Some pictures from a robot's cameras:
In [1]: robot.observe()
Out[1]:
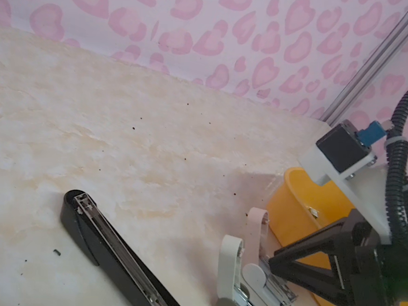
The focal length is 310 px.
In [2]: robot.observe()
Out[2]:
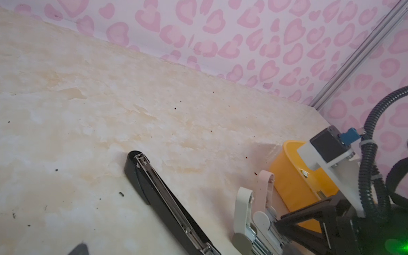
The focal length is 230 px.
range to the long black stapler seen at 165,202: 0.268 metres
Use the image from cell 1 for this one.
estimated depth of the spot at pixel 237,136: 0.599 metres
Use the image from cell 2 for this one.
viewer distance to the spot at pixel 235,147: 0.471 metres
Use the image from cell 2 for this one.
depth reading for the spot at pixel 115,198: 0.269 metres
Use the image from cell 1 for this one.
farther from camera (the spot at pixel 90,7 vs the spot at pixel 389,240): The spot at pixel 90,7
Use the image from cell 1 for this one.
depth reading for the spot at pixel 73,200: 0.267 metres
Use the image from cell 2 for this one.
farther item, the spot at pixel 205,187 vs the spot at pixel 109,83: The spot at pixel 109,83
